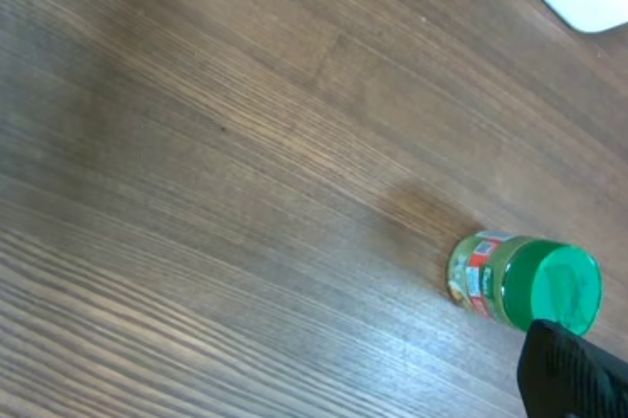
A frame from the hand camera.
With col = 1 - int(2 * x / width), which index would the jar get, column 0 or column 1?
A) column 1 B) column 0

B

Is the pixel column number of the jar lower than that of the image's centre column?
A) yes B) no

B

